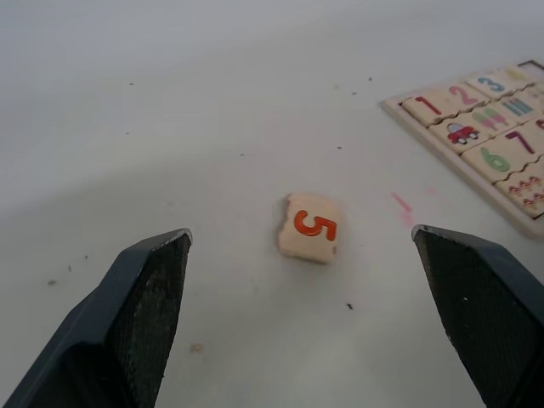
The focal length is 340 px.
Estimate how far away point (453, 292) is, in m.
0.08
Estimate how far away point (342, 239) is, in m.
0.17
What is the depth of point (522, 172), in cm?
20.9
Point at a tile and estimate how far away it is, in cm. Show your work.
Pixel: (308, 235)
Edge pixels: (286, 221), (337, 232)
Size in pixels = sqrt((337 - 286)^2 + (232 - 221)^2) = 52 px
Actual size ≈ 2.6 cm
Depth = focal length * actual size / size in pixels = 340 * 2.6 / 52 = 17.0 cm
